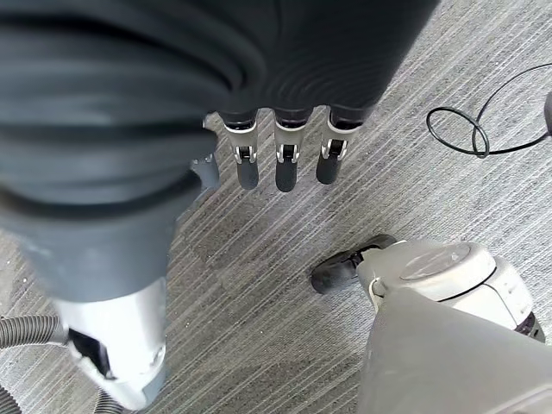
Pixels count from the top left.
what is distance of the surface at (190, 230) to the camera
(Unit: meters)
0.620 meters
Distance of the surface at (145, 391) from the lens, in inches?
2.9 inches
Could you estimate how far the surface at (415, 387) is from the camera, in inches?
5.4 inches
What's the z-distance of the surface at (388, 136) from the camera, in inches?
20.3 inches
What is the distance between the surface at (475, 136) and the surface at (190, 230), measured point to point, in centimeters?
58.6 centimeters
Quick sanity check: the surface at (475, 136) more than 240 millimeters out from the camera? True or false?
true
